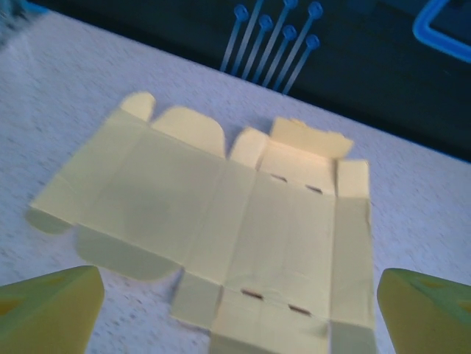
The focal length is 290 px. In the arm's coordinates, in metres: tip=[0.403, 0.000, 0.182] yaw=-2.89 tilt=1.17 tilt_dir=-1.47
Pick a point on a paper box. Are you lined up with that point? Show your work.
Paper box: pixel (263, 225)
Going straight down, the gripper lands at: (166, 348)
Gap right in the picture ≈ 0.085 m
Gap up in the picture ≈ 0.122 m
Picture right, in the arm's axes = (cos(yaw), sin(yaw)) = (cos(-2.89), sin(-2.89)) = (-0.969, -0.249)
Picture up, in the arm's axes = (-sin(yaw), cos(yaw)) = (0.249, -0.969)
Move = gap right × picture right + gap up × picture up = 0.085 × (-0.969, -0.249) + 0.122 × (0.249, -0.969) = (-0.052, -0.139) m
Target = tip + move = (0.403, 0.000) + (-0.052, -0.139) = (0.351, -0.139) m
Length of the move = √((-0.052)² + (-0.139)²) = 0.148 m
Lined up (within 0.02 m)? 0.148 ≥ 0.02, so no
